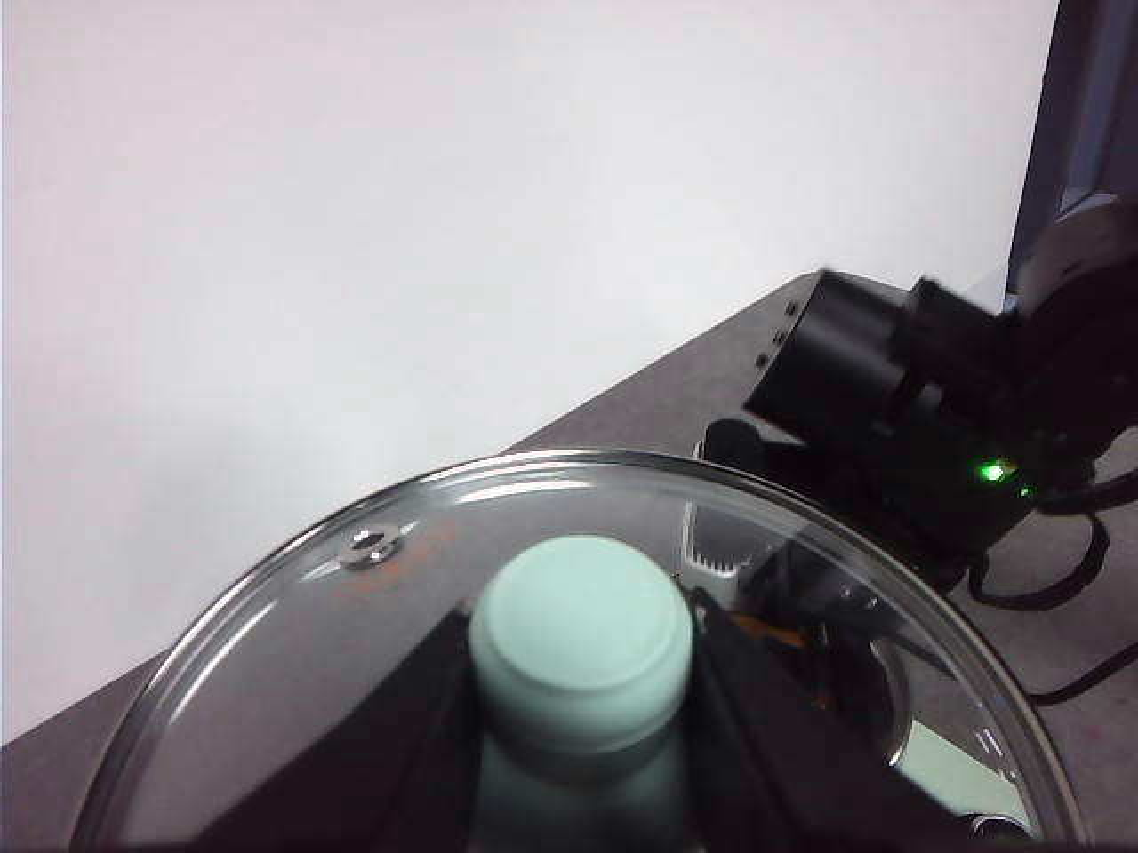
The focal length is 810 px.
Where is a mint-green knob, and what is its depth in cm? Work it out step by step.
Pixel: (578, 626)
Opposite edges: (580, 535), (580, 754)
Span in pixels = 754 - 535 = 219 px
Physical span ≈ 2.9 cm
Depth = focal length * physical span / span in pixels = 810 * 2.9 / 219 = 10.7 cm
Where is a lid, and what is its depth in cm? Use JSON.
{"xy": [303, 638], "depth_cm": 15.4}
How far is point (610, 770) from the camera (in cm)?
10.1
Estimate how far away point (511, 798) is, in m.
0.10
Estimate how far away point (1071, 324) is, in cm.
25.4
